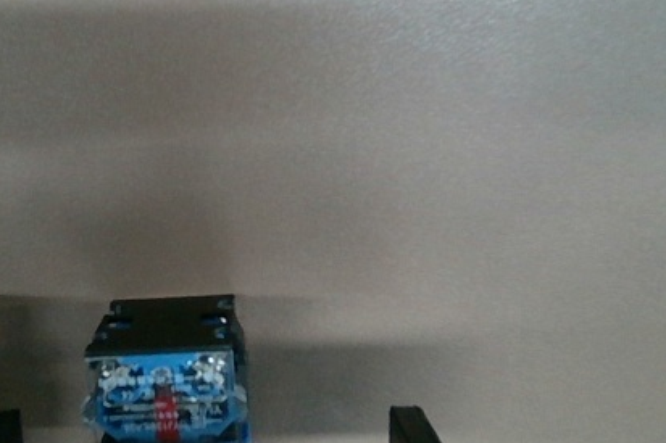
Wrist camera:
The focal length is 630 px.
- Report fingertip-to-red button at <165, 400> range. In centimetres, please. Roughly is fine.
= 3
